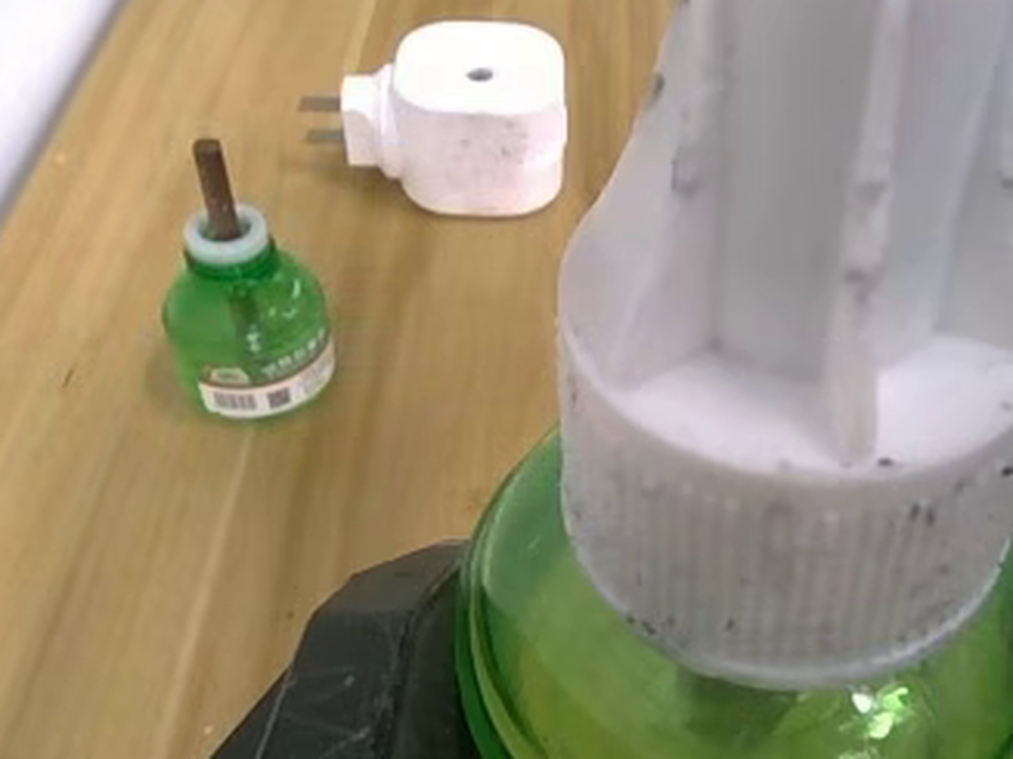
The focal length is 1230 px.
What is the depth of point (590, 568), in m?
0.072
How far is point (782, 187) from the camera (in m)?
0.057
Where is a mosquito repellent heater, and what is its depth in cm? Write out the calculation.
Pixel: (450, 116)
Edges: (339, 119), (565, 119)
Span in the image = 565 - 339 = 226 px
Real span ≈ 7.6 cm
Depth = focal length * real span / span in the image = 1230 * 7.6 / 226 = 41.4 cm
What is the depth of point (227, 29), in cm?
48.0
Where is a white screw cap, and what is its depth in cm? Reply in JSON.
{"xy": [844, 240], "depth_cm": 5.7}
